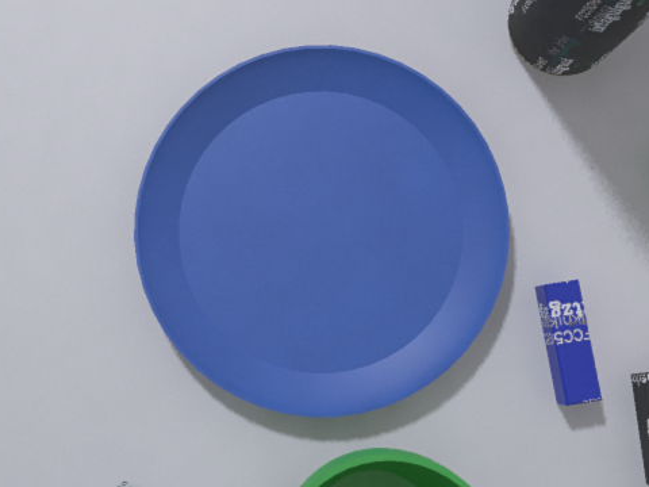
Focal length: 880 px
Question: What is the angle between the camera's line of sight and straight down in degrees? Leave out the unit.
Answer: 7

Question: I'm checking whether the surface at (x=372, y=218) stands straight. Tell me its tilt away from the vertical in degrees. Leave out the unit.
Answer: 90

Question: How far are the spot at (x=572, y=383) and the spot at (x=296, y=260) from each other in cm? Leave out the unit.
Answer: 13.7

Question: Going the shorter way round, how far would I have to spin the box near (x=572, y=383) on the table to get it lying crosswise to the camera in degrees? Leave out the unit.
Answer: 81

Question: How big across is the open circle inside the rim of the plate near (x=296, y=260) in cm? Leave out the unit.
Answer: 17.0

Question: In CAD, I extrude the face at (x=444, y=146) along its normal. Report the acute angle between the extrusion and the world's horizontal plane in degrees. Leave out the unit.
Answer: 61

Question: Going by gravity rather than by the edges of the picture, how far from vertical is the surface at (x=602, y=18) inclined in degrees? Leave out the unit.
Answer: 0

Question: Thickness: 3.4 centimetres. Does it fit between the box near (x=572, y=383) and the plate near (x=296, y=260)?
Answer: no

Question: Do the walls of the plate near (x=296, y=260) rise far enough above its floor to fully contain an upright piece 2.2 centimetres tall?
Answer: no

